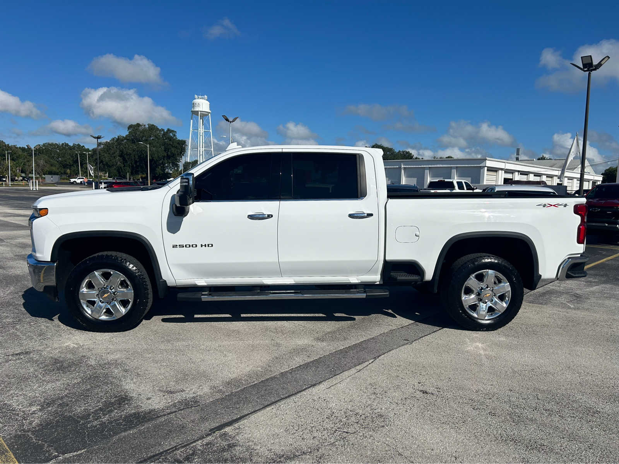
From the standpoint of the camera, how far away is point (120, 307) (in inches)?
201

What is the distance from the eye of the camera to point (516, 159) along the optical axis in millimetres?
78250

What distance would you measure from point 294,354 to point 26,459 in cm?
232

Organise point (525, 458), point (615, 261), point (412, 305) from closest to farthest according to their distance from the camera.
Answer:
point (525, 458)
point (412, 305)
point (615, 261)

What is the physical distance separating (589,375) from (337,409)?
2.36m

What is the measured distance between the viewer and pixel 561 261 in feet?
17.6

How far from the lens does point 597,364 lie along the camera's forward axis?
443 cm

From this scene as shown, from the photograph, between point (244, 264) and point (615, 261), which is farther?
point (615, 261)

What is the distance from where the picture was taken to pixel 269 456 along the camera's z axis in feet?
9.60

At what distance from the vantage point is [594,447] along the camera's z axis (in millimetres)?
3049

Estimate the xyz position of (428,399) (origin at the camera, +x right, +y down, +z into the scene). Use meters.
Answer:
(0.92, 1.30, 3.68)

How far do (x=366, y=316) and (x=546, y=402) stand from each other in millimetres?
2506

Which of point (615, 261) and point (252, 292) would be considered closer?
point (252, 292)

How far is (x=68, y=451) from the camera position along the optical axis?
2.97 m

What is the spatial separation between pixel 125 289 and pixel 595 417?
4447mm

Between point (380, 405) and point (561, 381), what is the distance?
169 centimetres

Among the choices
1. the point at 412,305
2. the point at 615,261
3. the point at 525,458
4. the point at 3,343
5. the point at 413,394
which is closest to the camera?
the point at 525,458

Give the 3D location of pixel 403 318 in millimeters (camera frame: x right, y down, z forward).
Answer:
(1161, 1061, 5816)

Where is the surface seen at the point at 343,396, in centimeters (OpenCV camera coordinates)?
(27, 130, 371)

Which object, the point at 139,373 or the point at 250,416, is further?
the point at 139,373

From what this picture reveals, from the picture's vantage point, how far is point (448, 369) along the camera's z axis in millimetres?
4266

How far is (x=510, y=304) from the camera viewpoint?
5.26 meters

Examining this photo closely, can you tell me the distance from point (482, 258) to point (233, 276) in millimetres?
2754
